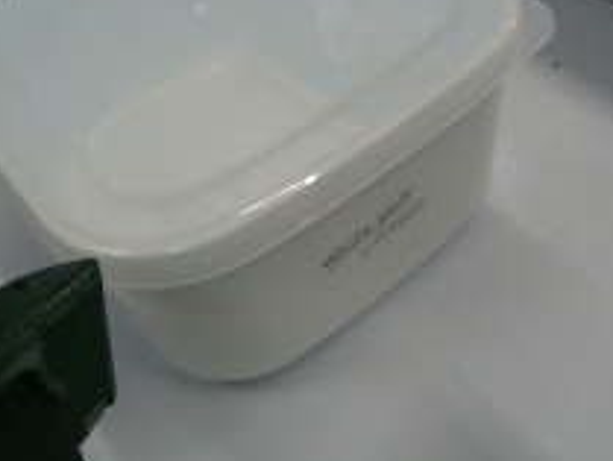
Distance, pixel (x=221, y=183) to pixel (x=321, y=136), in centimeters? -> Roughly 2.0 centimeters.
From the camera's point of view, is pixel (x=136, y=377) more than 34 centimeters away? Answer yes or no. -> no
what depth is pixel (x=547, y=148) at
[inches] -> Close to 7.5 inches.
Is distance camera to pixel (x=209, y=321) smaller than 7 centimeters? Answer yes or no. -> no
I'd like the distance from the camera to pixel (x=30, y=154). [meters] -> That's 0.129 meters.
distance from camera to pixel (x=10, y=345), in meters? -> That's 0.069 meters.
